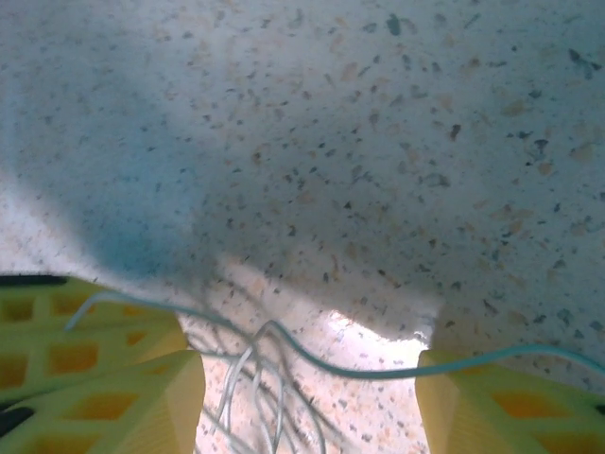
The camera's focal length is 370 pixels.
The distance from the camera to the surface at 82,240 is 169 millimeters.
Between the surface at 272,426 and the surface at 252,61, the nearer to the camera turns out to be the surface at 252,61.
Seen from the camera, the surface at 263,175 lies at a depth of 114 millimeters.
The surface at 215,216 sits 127 millimeters from the camera.
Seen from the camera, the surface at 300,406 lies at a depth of 125 millimeters.
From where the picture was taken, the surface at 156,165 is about 136 millimeters away.
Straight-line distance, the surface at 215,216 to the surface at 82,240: 83 millimeters.
